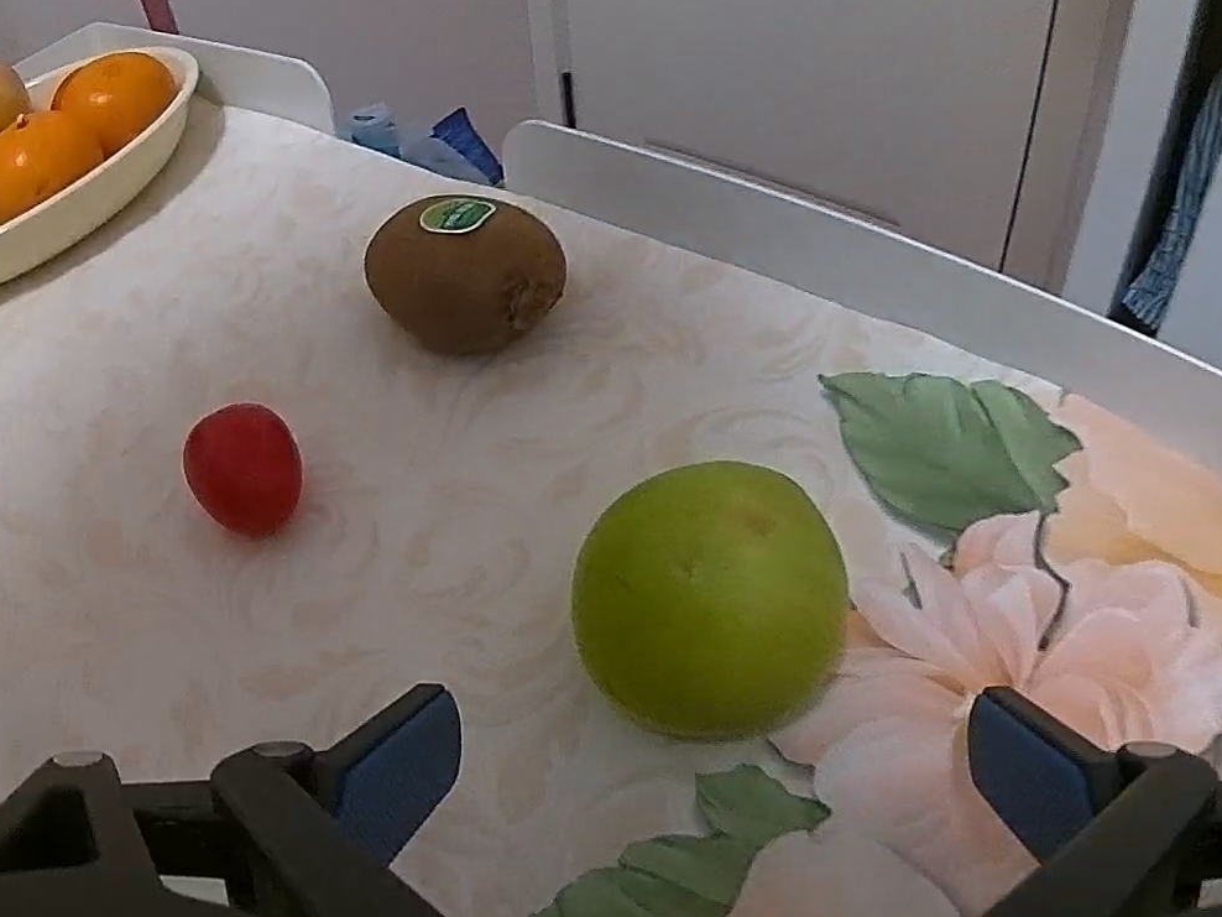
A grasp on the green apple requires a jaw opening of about 2.1 inches.
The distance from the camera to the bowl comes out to 12.0 inches.
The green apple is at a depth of 6.1 inches.
